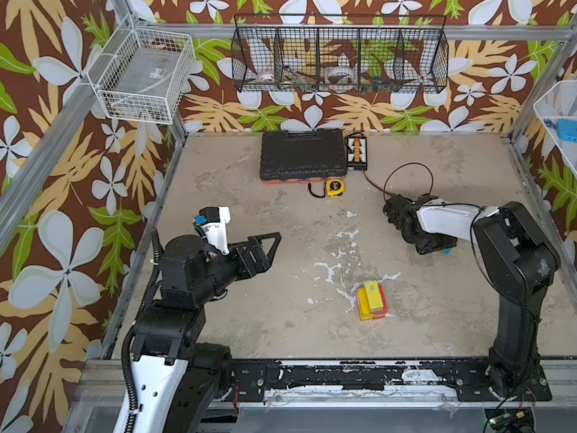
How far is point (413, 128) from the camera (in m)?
1.254
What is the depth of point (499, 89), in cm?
112.3
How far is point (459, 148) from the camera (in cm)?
119.4
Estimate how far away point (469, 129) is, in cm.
125.8
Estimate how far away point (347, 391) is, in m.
0.750
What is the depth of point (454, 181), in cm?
110.4
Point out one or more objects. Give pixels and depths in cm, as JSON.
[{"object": "black base rail", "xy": [283, 380], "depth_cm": 76.1}, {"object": "blue object in basket", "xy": [568, 130], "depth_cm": 87.0}, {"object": "black wire basket", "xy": [390, 53], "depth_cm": 98.2}, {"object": "black battery holder box", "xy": [356, 146], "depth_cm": 116.8}, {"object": "black tool case", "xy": [304, 155], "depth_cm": 113.3}, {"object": "yellow tape measure", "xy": [335, 186], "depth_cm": 105.7}]
